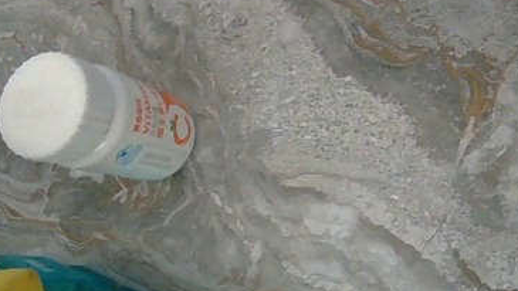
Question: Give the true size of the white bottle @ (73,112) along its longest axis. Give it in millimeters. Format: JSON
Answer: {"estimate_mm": 85}

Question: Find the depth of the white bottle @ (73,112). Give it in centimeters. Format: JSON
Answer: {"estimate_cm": 20.0}

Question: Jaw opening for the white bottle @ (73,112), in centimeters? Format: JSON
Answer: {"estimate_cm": 4.1}

